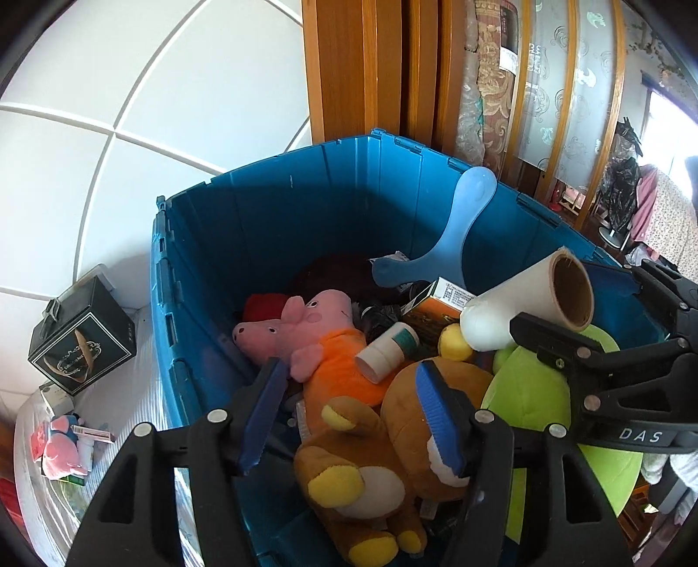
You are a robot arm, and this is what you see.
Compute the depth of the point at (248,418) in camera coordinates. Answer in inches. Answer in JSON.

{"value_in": 2.8}

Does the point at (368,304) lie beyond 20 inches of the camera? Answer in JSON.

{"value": false}

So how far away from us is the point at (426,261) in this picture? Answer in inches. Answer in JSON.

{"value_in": 13.5}

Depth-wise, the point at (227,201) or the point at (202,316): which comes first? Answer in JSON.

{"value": "point at (202,316)"}

